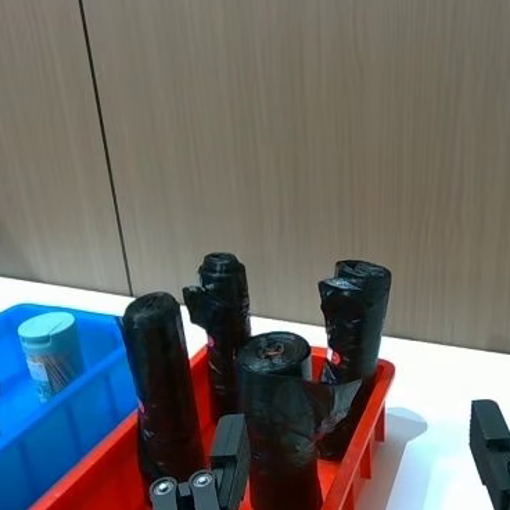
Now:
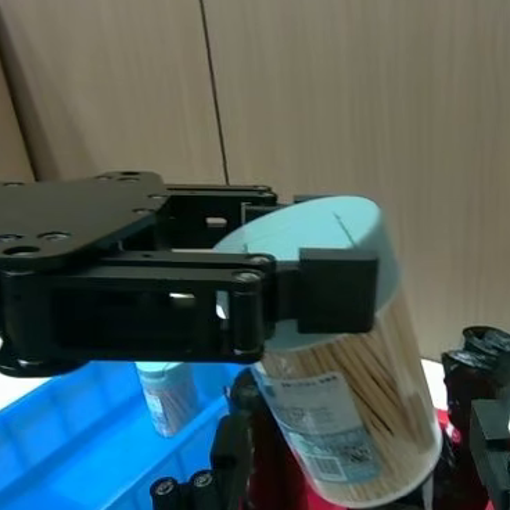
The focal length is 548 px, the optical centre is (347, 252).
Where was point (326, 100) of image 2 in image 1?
[207, 81]
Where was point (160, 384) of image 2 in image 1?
[44, 350]
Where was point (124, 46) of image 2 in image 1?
out of view
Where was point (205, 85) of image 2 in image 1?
[85, 69]
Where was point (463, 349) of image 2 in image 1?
[337, 277]
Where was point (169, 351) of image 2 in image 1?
moved
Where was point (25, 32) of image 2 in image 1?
out of view
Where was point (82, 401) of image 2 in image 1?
out of view
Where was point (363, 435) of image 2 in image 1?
moved
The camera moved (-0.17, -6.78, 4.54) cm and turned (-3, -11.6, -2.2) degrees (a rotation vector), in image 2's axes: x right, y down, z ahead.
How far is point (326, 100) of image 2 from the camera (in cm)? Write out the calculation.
In image 1: (207, 81)
Lens distortion: small
Corrected for the turn = (207, 81) rotated by (3, 11.6, 2.2) degrees = (326, 51)
Shift in y = 51 - 100 = -49 px
Pixels from centre = 51 - 252 = -201 px
Depth = (focal length · move down - pixels from centre · move ahead) / shift = (548 · (-6.78) - (-201) · 4.54) / (-49) = (-3715.44 - (-912.54)) / (-49) = -2802.9 / (-49) = 57.2 cm
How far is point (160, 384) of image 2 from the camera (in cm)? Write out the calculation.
In image 1: (44, 350)
Lens distortion: small
Corrected for the turn = (44, 350) rotated by (3, 11.6, 2.2) degrees = (175, 305)
Shift in y = 305 - 384 = -79 px
Pixels from centre = 305 - 252 = 53 px
Depth = (focal length · move down - pixels from centre · move ahead) / shift = (548 · (-6.78) - 53 · 4.54) / (-79) = (-3715.44 - 240.62) / (-79) = -3956.06 / (-79) = 50.1 cm
